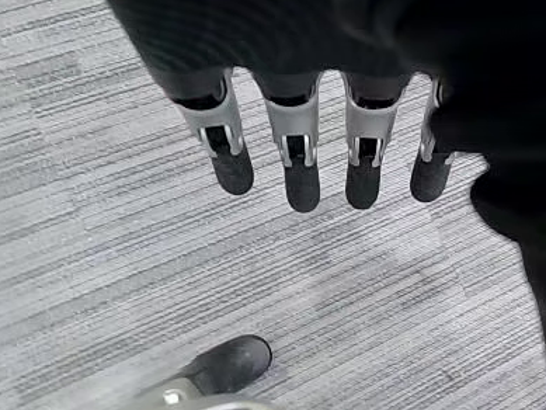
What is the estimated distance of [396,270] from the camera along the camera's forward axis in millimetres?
585

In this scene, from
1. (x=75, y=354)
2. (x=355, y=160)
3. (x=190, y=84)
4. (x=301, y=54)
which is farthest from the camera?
(x=75, y=354)

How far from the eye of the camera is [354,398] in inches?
21.20

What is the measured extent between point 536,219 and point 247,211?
1.714 ft

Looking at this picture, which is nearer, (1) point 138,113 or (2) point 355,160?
(2) point 355,160

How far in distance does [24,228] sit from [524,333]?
66.8cm

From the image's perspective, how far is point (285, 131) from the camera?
0.547 feet

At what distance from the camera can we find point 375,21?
8.0cm

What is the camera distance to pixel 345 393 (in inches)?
21.23

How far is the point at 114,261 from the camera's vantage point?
0.563 m

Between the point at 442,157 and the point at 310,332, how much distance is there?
1.389ft

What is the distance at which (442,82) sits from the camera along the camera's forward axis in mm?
80

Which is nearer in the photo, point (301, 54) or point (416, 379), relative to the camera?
point (301, 54)

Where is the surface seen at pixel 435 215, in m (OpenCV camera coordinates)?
(0.234, 0.014, 0.611)

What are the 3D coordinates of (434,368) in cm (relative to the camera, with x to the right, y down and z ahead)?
(21.8, 22.1, 55.4)

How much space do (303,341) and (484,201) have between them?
501 millimetres

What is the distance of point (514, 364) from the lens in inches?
22.17

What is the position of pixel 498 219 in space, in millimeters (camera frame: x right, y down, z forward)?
(45, 3, 83)

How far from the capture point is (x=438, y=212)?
61.2cm

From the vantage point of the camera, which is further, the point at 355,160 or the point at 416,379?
the point at 416,379

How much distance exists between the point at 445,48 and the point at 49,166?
1.942 feet

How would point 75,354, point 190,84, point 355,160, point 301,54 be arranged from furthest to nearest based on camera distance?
point 75,354 → point 355,160 → point 190,84 → point 301,54

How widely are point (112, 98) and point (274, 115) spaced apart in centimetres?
49.8
